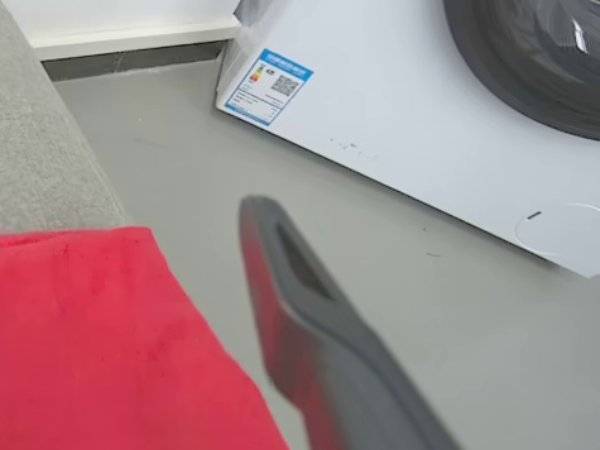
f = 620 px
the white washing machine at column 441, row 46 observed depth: 786 mm
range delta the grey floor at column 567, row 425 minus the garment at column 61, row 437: 754 mm
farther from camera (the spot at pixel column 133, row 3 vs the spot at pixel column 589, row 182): the spot at pixel column 589, row 182
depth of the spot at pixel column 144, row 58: 822 mm
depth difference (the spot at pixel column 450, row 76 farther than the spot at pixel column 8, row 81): 557 mm
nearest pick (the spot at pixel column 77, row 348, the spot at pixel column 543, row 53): the spot at pixel column 77, row 348
